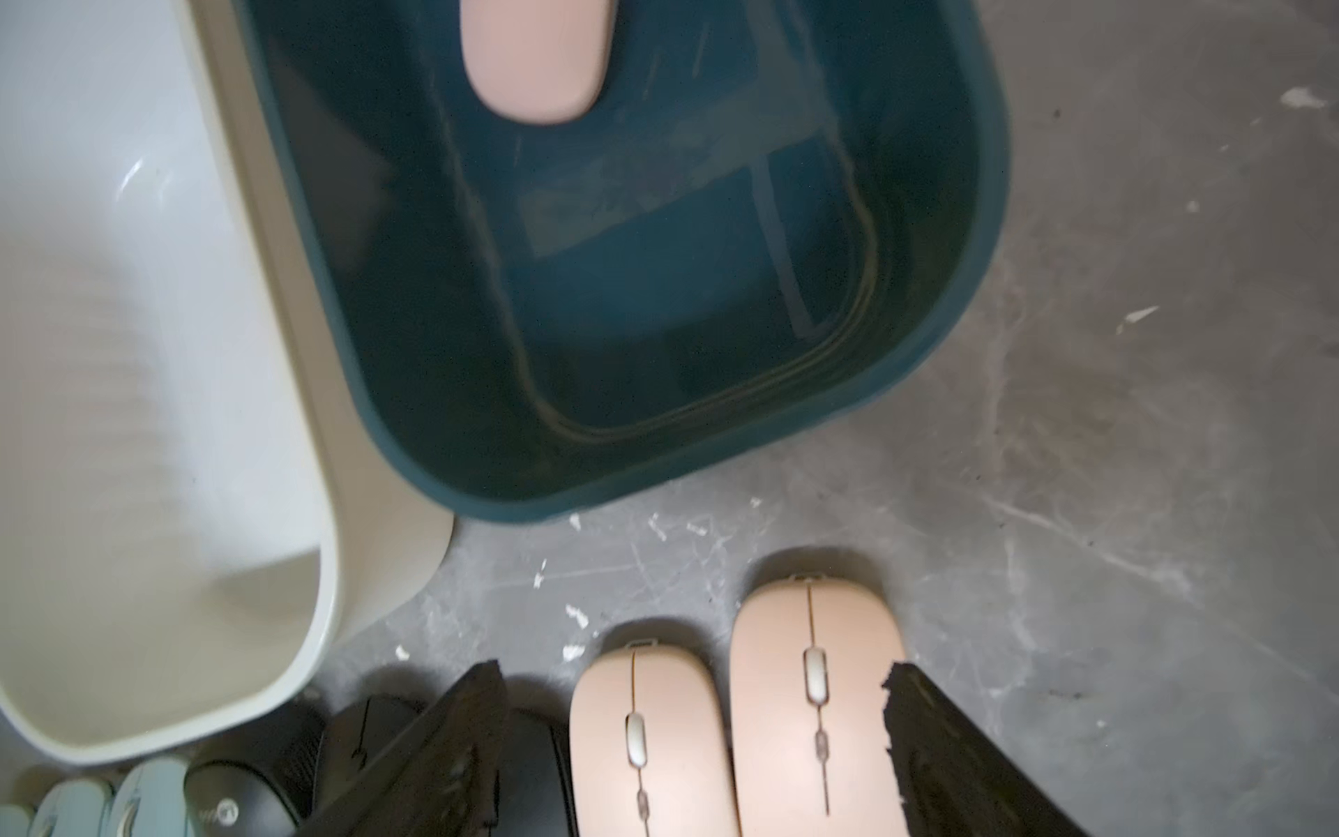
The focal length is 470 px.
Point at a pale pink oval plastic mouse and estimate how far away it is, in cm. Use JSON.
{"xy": [532, 44], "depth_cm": 15.2}
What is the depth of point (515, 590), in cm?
19.1
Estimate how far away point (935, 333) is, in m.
0.095
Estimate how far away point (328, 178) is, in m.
0.134
